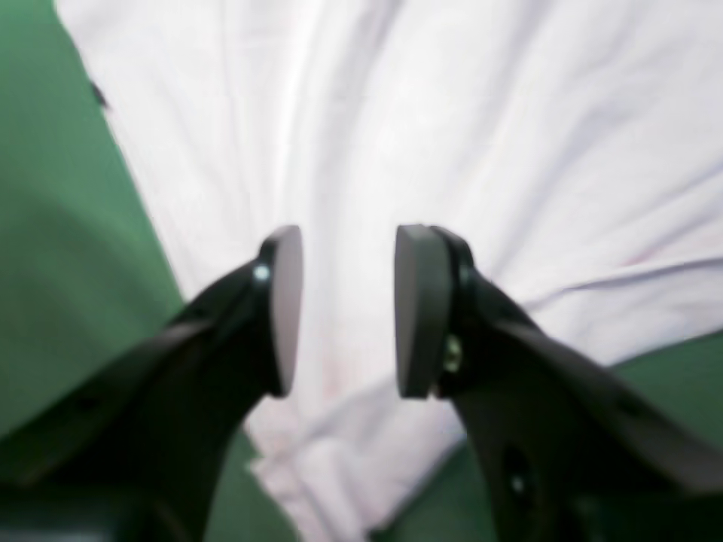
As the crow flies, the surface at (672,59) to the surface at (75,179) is 382 mm.
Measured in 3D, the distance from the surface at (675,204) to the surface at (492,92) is 117 mm.
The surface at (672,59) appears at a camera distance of 229 mm.
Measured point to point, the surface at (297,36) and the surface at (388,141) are 94 mm apart.
